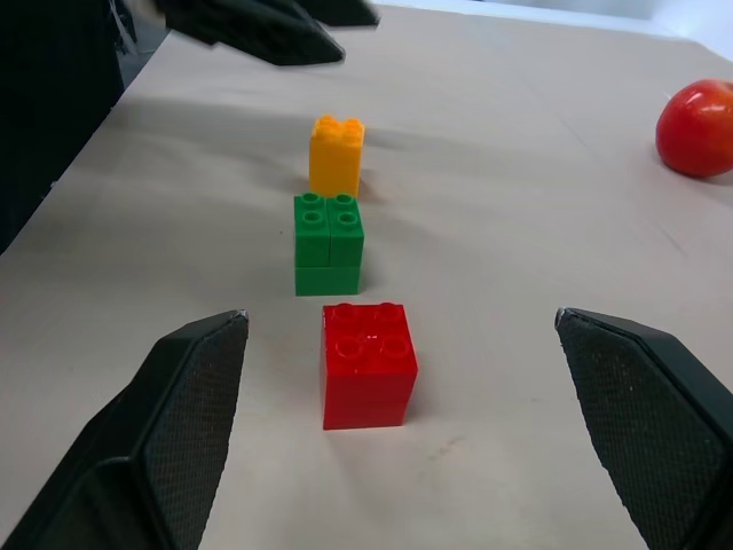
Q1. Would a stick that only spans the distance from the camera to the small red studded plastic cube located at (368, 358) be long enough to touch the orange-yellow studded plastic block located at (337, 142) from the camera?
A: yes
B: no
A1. B

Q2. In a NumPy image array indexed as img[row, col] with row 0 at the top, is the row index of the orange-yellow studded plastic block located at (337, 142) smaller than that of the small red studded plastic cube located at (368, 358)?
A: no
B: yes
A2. B

